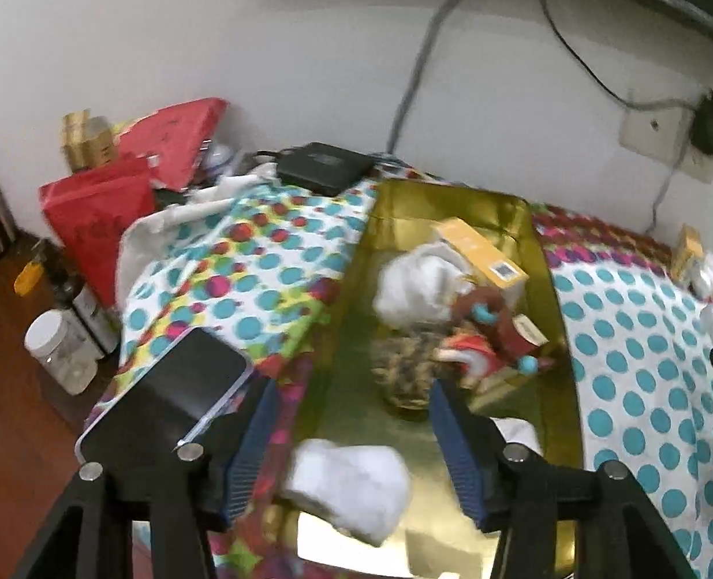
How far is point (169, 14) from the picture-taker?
0.400 meters

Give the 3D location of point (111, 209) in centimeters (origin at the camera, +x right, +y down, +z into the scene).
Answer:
(-28.0, -9.1, 32.5)

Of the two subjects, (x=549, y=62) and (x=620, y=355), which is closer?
(x=620, y=355)

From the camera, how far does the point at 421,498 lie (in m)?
0.179

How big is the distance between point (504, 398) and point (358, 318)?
127mm

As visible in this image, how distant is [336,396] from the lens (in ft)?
0.744

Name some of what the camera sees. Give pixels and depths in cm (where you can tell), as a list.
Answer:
- woven ball (405,368): 19.2 cm
- doll (485,333): 19.1 cm
- phone (167,402): 21.3 cm
- black box (324,166): 43.5 cm
- orange box (480,258): 24.9 cm
- gold metal tray (352,293)

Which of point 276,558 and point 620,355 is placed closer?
point 276,558

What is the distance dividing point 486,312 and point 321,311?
0.134 meters

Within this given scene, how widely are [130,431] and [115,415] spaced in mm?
21

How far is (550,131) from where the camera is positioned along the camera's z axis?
36.2 cm

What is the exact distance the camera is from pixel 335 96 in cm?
44.0

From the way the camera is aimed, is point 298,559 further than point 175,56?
No

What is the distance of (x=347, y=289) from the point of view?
0.253 meters

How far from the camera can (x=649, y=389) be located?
214 millimetres

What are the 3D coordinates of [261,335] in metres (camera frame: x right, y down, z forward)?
(-0.075, 0.036, 0.269)

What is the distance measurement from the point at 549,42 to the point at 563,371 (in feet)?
1.185

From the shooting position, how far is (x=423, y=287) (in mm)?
218
